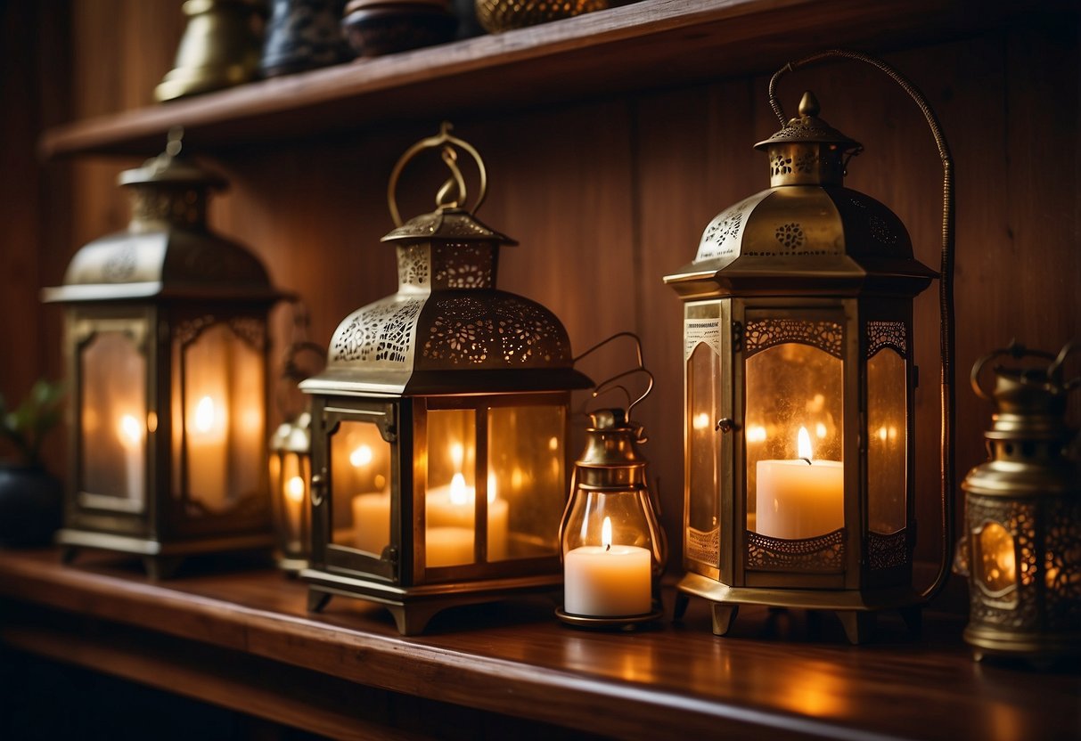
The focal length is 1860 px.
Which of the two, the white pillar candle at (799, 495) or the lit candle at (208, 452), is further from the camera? lit candle
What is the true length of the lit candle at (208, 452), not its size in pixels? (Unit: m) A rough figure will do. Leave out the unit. 0.1
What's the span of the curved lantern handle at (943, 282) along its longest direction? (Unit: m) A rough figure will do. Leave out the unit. 0.4
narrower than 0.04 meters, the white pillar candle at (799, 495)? No
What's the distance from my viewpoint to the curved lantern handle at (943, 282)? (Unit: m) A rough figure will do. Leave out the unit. 1.3
